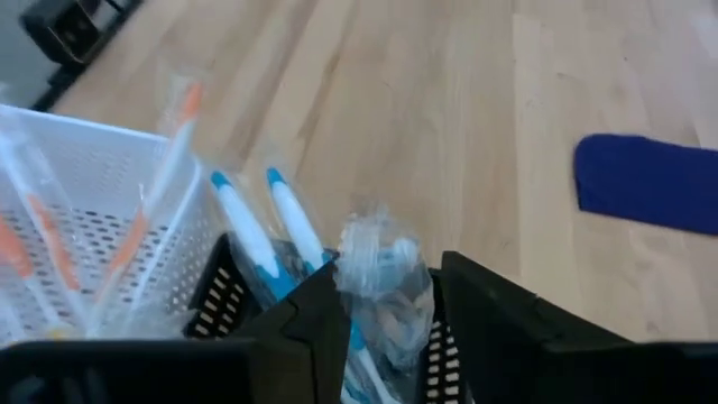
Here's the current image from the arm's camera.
If the photo were flipped horizontally, which side would the white basket near (x=103, y=157) be on, right or left?
right
Measuring sideways from the white basket near (x=103, y=157), which edge of the frame, left or right, could a ruler reach in the shortest distance?
left
If the gripper slid straight sideways into the toothbrush near (x=303, y=235), which side of the toothbrush near (x=303, y=235), as the camera sees it, would not take the hit, right or left?
left
